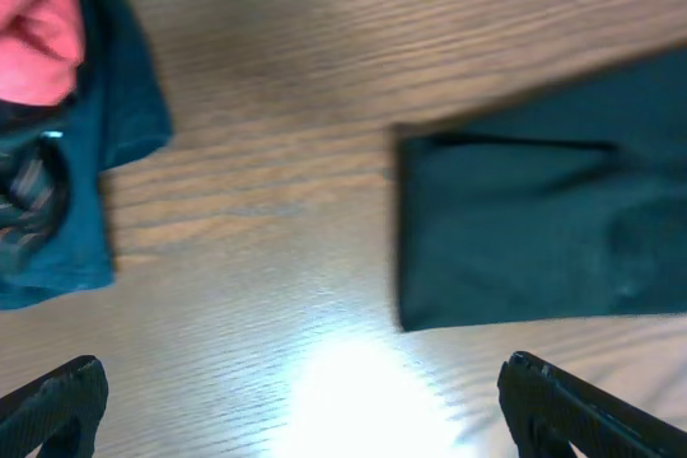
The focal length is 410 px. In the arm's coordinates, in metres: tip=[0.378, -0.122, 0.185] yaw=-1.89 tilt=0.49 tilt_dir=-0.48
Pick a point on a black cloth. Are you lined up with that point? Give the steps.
Black cloth: at (556, 218)
Where the gripper would land: (279, 284)
Error right in the picture ≈ 0.203 m
Error up in the picture ≈ 0.049 m
Picture right, in the arm's axes = (cos(yaw), sin(yaw)) = (cos(-1.89), sin(-1.89)) = (-0.314, -0.949)
Picture up, in the arm's axes = (-sin(yaw), cos(yaw)) = (0.949, -0.314)
Move = error right × picture right + error up × picture up = 0.203 × (-0.314, -0.949) + 0.049 × (0.949, -0.314) = (-0.017, -0.208) m
Goal = tip + move = (0.378, -0.122) + (-0.017, -0.208) = (0.361, -0.330) m
Length of the move = √((-0.017)² + (-0.208)²) = 0.209 m
Lined up (within 0.02 m)? 0.209 ≥ 0.02, so no
